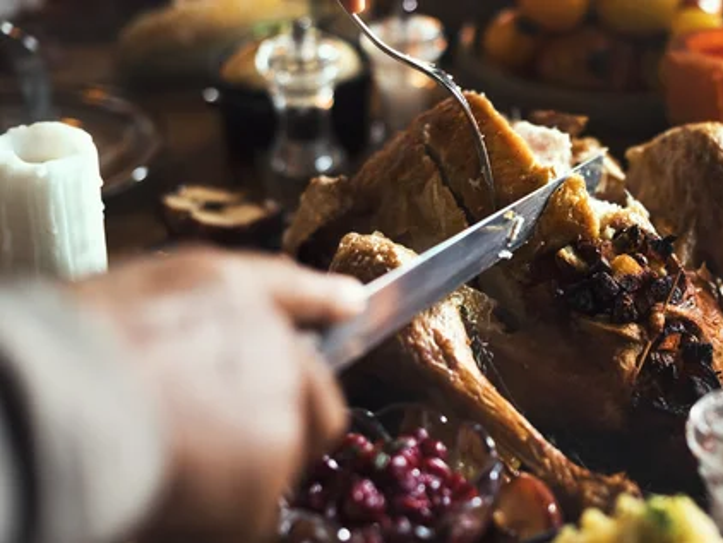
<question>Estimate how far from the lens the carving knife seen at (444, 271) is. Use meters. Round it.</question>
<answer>Around 1.06 meters.</answer>
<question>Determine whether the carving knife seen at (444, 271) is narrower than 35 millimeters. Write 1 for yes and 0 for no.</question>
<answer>1</answer>
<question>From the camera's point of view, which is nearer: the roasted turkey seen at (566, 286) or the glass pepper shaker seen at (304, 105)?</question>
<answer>The roasted turkey.</answer>
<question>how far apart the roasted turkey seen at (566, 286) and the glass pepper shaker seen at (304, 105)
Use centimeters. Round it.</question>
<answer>Around 43 centimeters.</answer>
